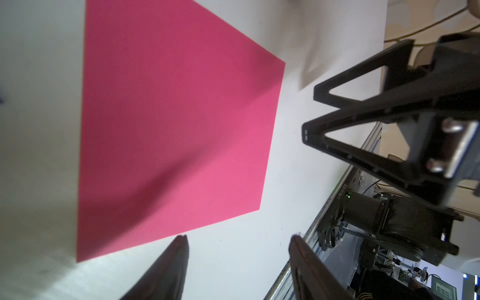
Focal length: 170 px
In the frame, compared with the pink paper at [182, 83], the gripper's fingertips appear lower.
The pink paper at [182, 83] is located 0.097 m from the end effector's fingertips.
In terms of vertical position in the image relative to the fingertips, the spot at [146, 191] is further up.
